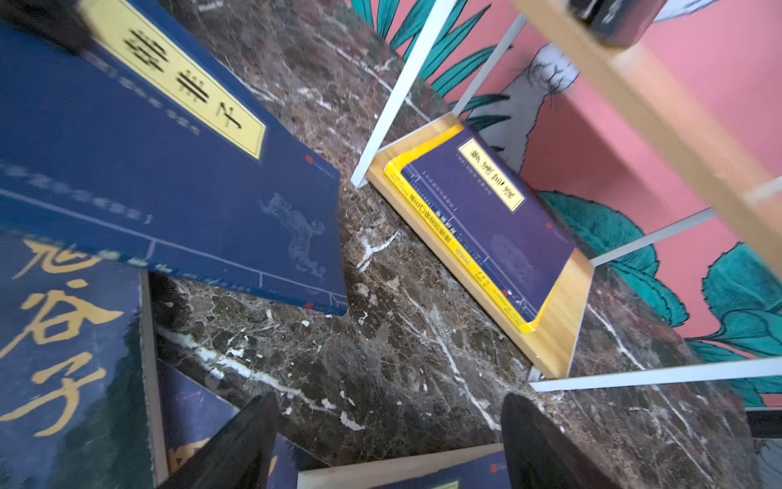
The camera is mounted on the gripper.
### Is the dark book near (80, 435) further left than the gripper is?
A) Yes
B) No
A) Yes

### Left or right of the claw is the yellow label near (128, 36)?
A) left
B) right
A) left

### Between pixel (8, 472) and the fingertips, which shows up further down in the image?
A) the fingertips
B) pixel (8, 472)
B) pixel (8, 472)

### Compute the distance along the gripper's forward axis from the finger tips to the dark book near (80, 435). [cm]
2.2 cm

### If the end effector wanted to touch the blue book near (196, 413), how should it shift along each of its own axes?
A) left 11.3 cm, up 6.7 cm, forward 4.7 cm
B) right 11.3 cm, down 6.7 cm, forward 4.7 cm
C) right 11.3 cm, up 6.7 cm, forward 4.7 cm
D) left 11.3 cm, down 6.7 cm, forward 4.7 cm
D) left 11.3 cm, down 6.7 cm, forward 4.7 cm

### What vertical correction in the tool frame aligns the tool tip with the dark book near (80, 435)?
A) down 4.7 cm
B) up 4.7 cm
A) down 4.7 cm

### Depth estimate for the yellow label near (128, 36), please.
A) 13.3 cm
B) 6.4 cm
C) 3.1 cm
A) 13.3 cm

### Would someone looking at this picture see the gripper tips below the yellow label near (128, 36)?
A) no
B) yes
B) yes

